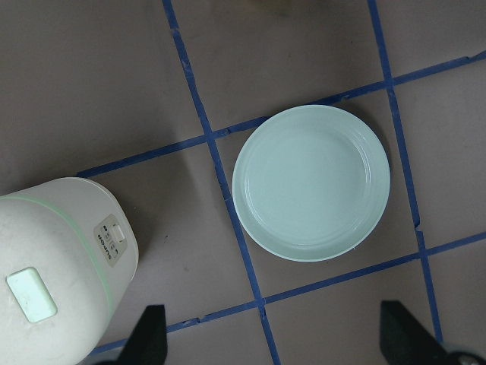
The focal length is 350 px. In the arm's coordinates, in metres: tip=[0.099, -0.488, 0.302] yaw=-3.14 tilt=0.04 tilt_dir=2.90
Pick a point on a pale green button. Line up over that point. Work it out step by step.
Pale green button: pixel (27, 287)
Where the gripper would land: (245, 200)
Error right in the picture ≈ -0.182 m
Error up in the picture ≈ -0.036 m
Picture right, in the arm's axes = (cos(yaw), sin(yaw)) = (cos(-3.14), sin(-3.14)) = (-1.000, -0.002)
Picture up, in the arm's axes = (-sin(yaw), cos(yaw)) = (0.002, -1.000)
Move = error right × picture right + error up × picture up = -0.182 × (-1.000, -0.002) + (-0.036) × (0.002, -1.000) = (0.182, 0.036) m
Goal = tip + move = (0.099, -0.488) + (0.182, 0.036) = (0.281, -0.452) m
Distance to move = √(0.182² + 0.036²) = 0.186 m
Lined up to begin with (within 0.02 m)? 0.186 ≥ 0.02, so no
